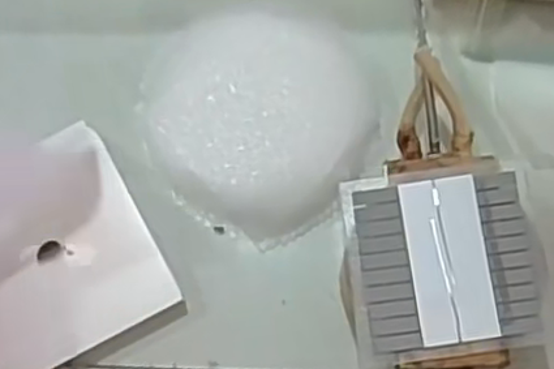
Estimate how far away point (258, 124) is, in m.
0.43
